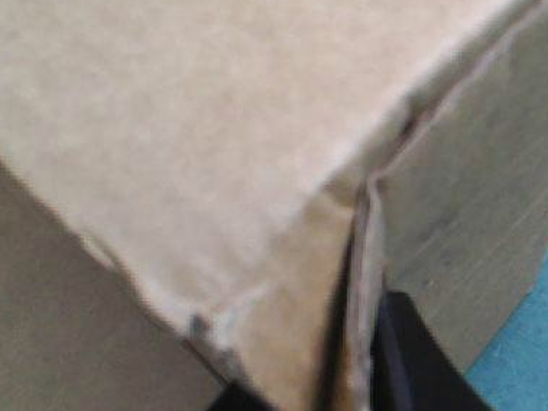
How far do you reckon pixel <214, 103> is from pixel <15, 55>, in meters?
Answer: Around 0.026 m
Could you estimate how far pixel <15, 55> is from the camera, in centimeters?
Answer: Around 9.1 cm
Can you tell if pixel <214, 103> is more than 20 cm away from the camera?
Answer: No
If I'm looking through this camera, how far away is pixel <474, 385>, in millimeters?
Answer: Around 238 mm
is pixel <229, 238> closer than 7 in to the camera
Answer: Yes
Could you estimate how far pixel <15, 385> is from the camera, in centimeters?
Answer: Around 25.8 cm
